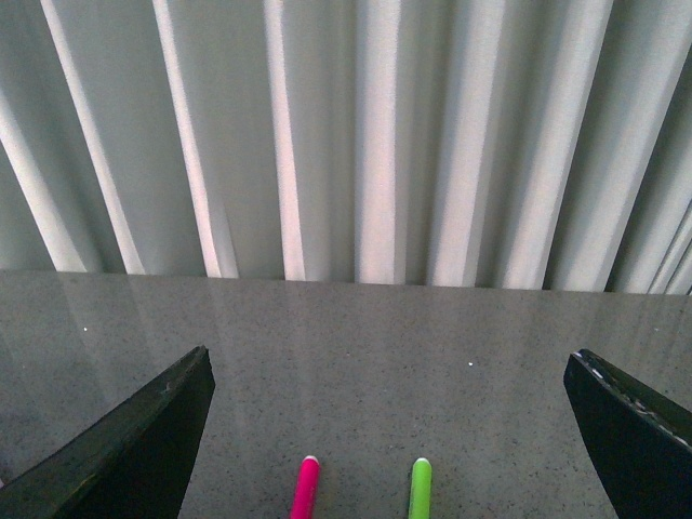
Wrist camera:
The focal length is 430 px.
How far does the TCP still need to travel forward to reach the level of the green pen seen at [422, 475]?
Options: 0.047 metres | 0.084 metres | 0.027 metres | 0.148 metres
=> 0.148 metres
Test item: indicate whether the green pen seen at [422, 475] is located left or right of the gripper.
Options: right | left
=> right
Vertically, in the gripper's view, how far is the green pen seen at [422, 475] from the jaws' center line?
Options: 0.265 metres up | 0.265 metres down
=> 0.265 metres down
